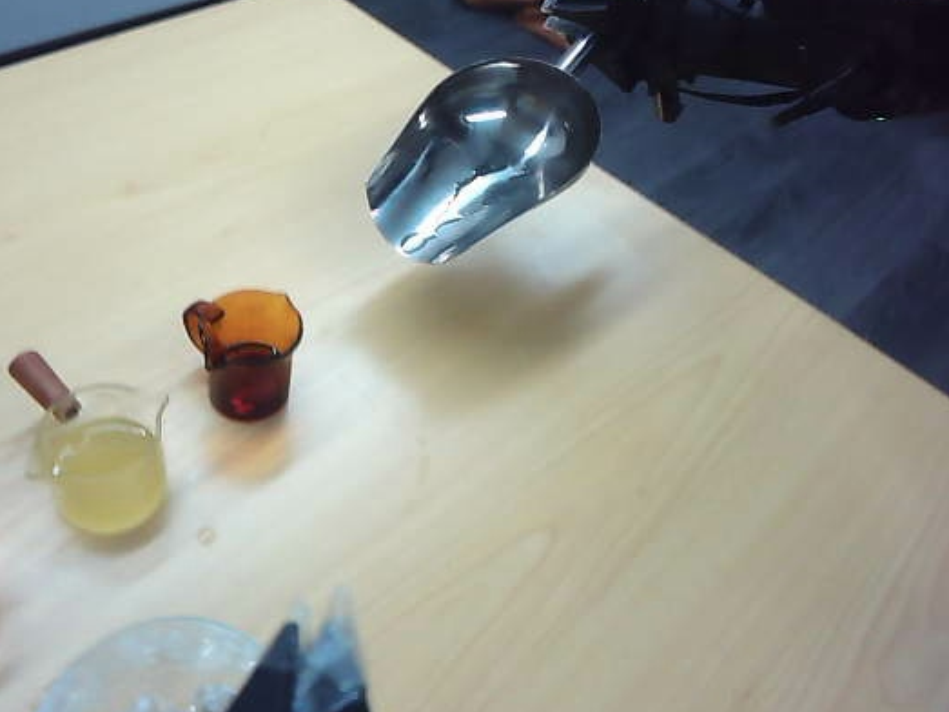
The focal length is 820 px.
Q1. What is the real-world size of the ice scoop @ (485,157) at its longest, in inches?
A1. Approx. 6.6 in

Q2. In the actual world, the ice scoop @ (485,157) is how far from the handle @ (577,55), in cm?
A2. Approx. 12.4 cm

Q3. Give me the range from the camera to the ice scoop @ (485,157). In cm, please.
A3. Approx. 53.4 cm

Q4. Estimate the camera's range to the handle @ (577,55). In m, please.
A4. Approx. 0.590 m

